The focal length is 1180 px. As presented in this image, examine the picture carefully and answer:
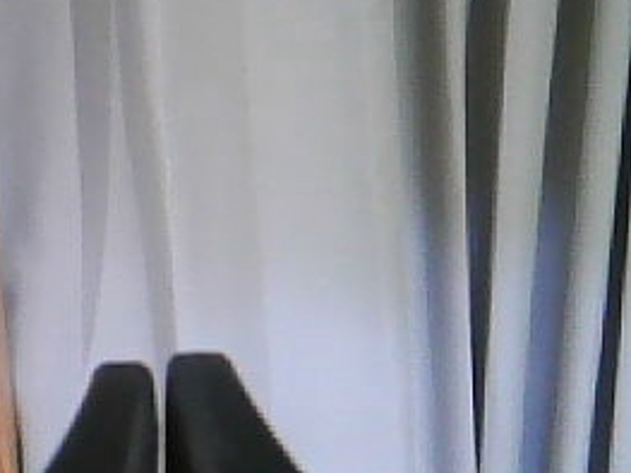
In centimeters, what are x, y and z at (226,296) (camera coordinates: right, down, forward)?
(-8.6, 5.9, 116.9)

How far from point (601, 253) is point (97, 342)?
1.781ft

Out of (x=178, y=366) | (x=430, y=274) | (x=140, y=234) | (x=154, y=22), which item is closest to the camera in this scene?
(x=178, y=366)

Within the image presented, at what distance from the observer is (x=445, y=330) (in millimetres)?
1343

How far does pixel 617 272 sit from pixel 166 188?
1.759 feet

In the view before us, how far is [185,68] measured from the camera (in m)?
1.089

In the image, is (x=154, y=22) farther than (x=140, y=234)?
No

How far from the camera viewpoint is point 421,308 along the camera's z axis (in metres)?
1.319

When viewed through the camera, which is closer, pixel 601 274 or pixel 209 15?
pixel 209 15

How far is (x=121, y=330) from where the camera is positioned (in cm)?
118.1

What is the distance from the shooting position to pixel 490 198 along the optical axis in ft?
4.298

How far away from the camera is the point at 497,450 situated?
1408 millimetres

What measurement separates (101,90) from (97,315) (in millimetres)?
227

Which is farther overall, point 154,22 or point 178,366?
point 154,22

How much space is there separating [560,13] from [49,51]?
532 mm

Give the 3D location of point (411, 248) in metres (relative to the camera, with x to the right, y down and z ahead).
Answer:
(0.100, 0.012, 1.293)

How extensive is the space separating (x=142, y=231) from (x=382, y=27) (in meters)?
0.300

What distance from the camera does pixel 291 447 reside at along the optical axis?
1.230 metres

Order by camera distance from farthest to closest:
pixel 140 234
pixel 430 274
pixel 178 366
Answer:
pixel 430 274 > pixel 140 234 > pixel 178 366

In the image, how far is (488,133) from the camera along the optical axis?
4.220ft

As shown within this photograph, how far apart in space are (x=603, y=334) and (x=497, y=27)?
0.374m

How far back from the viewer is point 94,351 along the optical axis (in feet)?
3.908

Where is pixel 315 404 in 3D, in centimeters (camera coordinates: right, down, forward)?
(-0.1, 16.7, 122.3)
